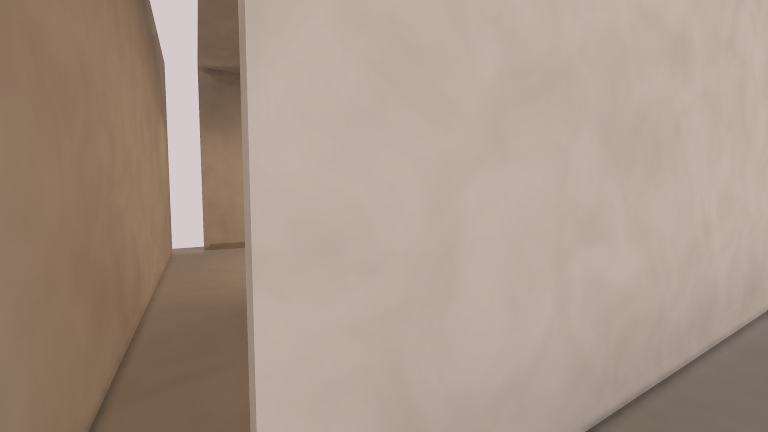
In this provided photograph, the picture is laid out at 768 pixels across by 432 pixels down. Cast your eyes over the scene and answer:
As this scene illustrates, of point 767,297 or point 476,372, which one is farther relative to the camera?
point 767,297

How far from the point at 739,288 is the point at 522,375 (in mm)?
1865

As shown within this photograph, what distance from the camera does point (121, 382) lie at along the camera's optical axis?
1.327 m

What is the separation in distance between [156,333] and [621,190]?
7.619ft

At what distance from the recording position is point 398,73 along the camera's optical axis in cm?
62.4

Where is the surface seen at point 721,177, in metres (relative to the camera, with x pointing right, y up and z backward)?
(1.642, 0.187, -1.567)

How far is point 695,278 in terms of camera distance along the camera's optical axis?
1.456 m

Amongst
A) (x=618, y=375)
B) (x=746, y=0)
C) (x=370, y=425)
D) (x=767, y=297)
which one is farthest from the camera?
(x=767, y=297)

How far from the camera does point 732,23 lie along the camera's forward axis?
1546mm

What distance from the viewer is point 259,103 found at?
50.1 cm

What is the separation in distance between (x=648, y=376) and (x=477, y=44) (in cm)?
140.5

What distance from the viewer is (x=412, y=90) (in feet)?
2.108

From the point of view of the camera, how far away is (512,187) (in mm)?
806

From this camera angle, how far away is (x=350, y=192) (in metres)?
0.585

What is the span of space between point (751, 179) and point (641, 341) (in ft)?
4.696

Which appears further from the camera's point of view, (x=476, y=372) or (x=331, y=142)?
(x=476, y=372)

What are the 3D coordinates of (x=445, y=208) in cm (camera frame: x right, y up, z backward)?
(13.3, 1.6, -69.9)

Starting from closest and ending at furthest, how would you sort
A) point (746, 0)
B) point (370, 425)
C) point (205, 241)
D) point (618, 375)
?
point (370, 425) < point (618, 375) < point (746, 0) < point (205, 241)

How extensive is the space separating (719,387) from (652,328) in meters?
0.370

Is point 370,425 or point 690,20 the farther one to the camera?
point 690,20

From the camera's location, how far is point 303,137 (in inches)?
21.16

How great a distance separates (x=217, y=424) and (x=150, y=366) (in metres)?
0.623

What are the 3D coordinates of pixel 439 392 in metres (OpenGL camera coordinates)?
(0.123, -0.392, -0.715)
